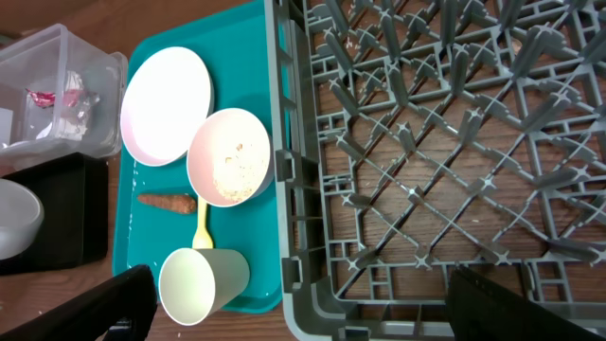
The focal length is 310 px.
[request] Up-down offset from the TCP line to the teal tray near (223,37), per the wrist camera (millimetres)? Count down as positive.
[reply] -60
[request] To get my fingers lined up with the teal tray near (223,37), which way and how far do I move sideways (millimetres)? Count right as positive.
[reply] -119
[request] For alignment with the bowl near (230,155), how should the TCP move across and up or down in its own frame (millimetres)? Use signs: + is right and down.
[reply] (-95, 83)
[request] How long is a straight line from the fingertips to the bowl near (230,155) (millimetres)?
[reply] 333
